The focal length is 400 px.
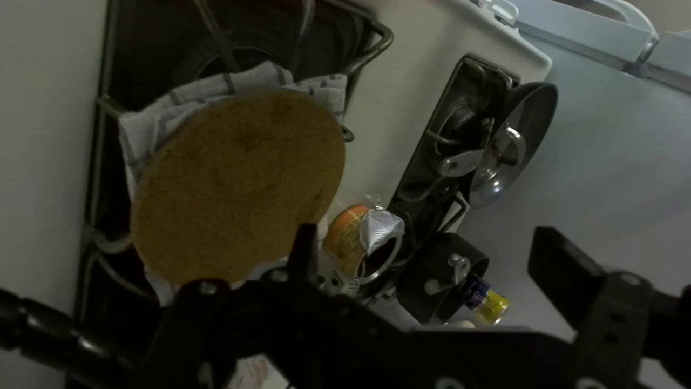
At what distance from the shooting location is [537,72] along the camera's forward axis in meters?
0.661

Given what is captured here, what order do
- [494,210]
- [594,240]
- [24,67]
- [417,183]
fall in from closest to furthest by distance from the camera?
1. [24,67]
2. [417,183]
3. [594,240]
4. [494,210]

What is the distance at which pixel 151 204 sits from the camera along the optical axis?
24.7 centimetres

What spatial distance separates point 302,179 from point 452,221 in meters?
0.442

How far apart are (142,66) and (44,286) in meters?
0.174

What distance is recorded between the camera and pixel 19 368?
306 mm

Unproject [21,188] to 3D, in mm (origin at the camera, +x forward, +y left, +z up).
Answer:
(240, 198, 4)

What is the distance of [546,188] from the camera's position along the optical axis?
0.733m

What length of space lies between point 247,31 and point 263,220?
146 millimetres

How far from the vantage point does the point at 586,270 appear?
12.6 cm

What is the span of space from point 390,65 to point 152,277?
295 millimetres

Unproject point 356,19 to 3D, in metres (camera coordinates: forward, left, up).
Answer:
(0.348, -0.007, 0.155)

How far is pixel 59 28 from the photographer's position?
21.1 centimetres

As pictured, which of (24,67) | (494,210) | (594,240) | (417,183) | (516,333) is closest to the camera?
(516,333)

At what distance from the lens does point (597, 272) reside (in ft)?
0.414

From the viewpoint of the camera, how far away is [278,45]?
0.306 metres

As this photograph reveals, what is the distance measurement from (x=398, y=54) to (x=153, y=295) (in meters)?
0.320

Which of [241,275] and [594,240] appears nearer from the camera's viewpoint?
[241,275]

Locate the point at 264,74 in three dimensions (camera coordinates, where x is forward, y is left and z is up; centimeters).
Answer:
(26.7, 5.7, 8.2)

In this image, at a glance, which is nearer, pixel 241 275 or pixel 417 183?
pixel 241 275

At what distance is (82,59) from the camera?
22.6cm

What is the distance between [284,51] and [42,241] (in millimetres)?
217
